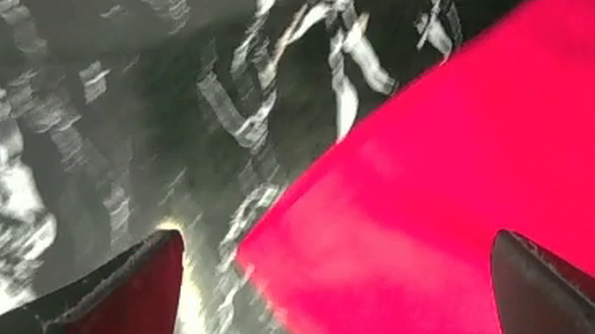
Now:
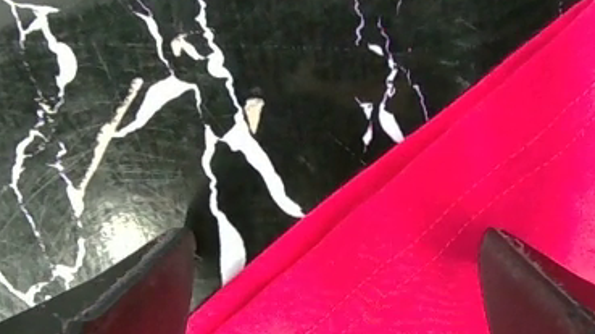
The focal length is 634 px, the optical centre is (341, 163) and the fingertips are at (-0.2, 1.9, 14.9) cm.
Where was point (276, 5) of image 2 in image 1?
out of view
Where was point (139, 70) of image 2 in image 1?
[304, 1]
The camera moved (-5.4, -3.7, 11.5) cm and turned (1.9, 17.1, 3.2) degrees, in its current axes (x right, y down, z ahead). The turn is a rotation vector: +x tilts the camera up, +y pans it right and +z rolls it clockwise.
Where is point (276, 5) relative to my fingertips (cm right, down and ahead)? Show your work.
Match in image 1: out of view, so can't triangulate
Depth ≈ 14.3 cm
Right of the camera = (x - centre x) * depth / focal length = (276 - 341) * 14.3 / 634 = -1.5 cm
Down from the camera = (y - centre y) * depth / focal length = (5 - 163) * 14.3 / 634 = -3.6 cm
Offset = (right, down, depth) - fingertips = (-1.5, -3.6, 14.3) - (-0.2, 1.9, 14.9) = (-1.3, -5.5, -0.6) cm
Is that point where the fingertips would close? no
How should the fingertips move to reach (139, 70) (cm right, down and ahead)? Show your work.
Match in image 1: (304, 1)
Lens distortion: small
With the camera's turn undone = (304, 1) rotated by (-1.9, -17.1, -3.2) degrees = (97, 21)
Parallax in y = 21 - 70 = -49 px
Pixels from centre = 21 - 163 = -142 px
Depth = (focal length * move down - pixels from centre * move ahead) / parallax = (634 * (-3.7) - (-142) * 11.5) / (-49) = (-2345.8 - (-1633)) / (-49) = -712.8 / (-49) = 14.5 cm
Right of the camera = (x - centre x) * depth / focal length = (139 - 341) * 14.5 / 634 = -4.6 cm
Down from the camera = (y - centre y) * depth / focal length = (70 - 163) * 14.5 / 634 = -2.1 cm
Offset = (right, down, depth) - fingertips = (-4.6, -2.1, 14.5) - (-0.2, 1.9, 14.9) = (-4.4, -4.0, -0.4) cm
Is that point where the fingertips would close? no
